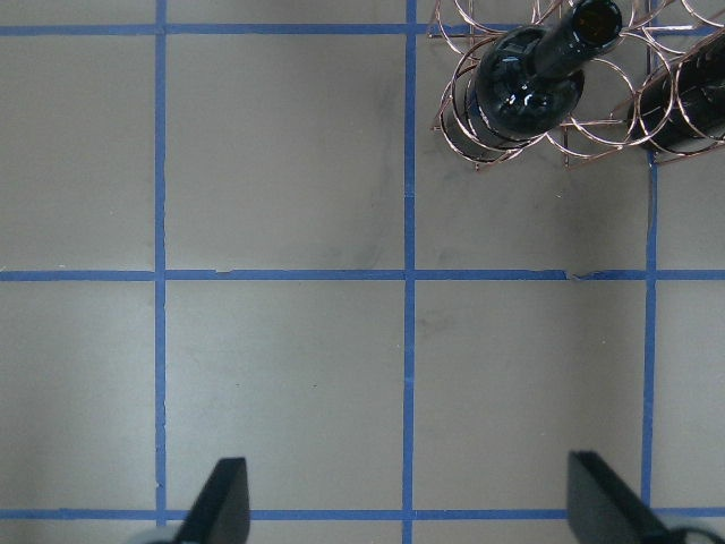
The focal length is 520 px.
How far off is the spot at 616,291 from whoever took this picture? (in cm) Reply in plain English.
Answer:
In this image, the depth of the spot at 616,291 is roughly 51.4 cm.
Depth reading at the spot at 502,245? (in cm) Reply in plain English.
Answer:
The range from the camera to the spot at 502,245 is 51.2 cm.
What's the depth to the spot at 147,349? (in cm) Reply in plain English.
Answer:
Judging by eye, the spot at 147,349 is 51.4 cm from the camera.
